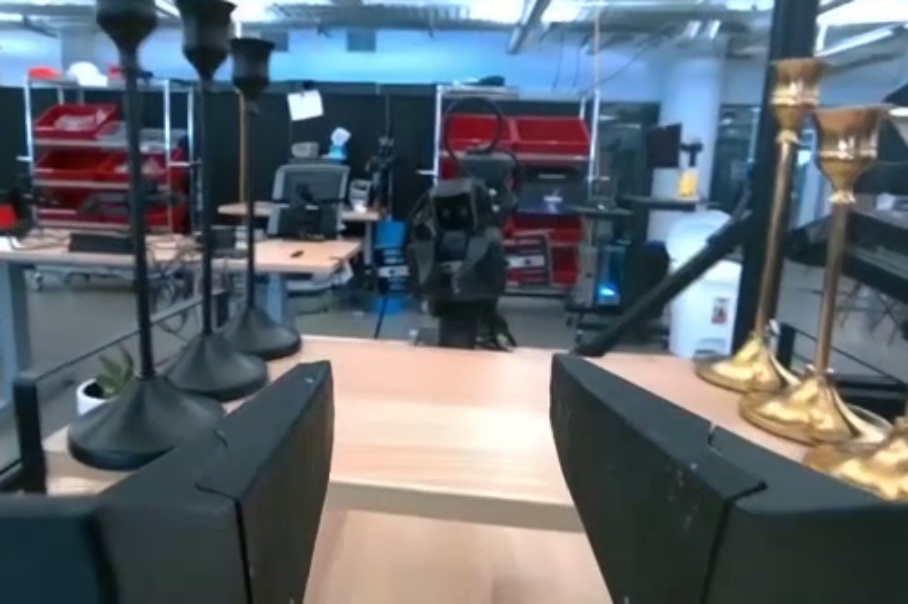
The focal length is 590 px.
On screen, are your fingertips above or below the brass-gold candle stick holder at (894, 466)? above
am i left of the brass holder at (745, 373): yep
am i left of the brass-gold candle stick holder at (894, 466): yep
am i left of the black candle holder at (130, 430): nope
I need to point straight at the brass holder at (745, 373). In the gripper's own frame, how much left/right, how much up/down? 201 mm right, then 117 mm down
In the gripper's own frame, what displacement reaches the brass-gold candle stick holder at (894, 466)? 190 mm right, then 93 mm down, then 98 mm forward
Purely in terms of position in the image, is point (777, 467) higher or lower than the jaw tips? lower
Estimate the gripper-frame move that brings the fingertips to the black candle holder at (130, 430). 121 mm left, then 88 mm down, then 114 mm forward
